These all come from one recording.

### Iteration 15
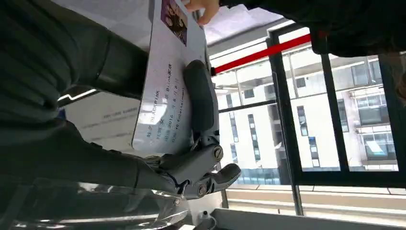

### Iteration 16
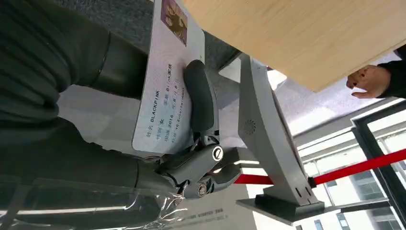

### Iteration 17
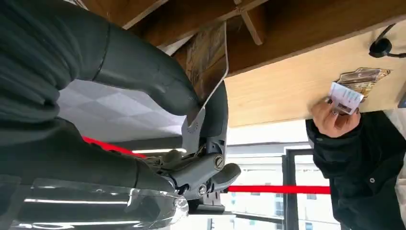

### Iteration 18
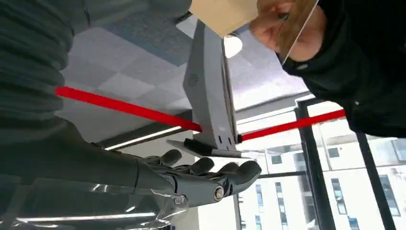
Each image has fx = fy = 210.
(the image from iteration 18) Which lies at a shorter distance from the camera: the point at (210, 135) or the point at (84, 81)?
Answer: The point at (210, 135).
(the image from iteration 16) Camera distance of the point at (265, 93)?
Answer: 4.5 feet.
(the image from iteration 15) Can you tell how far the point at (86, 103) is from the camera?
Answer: 13.9 feet.
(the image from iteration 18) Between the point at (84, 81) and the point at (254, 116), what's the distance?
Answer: 8.7 feet.
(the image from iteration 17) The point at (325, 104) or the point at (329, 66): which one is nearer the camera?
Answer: The point at (329, 66).
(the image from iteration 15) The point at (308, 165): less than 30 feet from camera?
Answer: Yes.
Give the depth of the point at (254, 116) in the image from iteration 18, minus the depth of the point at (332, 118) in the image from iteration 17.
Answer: 10.6 feet.
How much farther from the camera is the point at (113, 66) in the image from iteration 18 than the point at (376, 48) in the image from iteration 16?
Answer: 5.5 feet.
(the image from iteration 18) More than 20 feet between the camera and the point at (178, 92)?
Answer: No.
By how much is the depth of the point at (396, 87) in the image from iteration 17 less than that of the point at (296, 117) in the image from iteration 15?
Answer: 9.8 feet.
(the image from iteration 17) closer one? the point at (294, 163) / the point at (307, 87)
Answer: The point at (307, 87).
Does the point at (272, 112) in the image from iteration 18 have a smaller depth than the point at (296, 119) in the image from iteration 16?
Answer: No.
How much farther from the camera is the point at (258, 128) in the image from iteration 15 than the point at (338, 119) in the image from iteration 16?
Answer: 2.4 feet.
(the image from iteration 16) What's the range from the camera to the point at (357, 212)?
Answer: 9.6 feet.
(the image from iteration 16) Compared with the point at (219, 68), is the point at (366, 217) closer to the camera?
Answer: No.
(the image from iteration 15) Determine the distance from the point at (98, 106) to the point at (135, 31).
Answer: 6.7 feet.
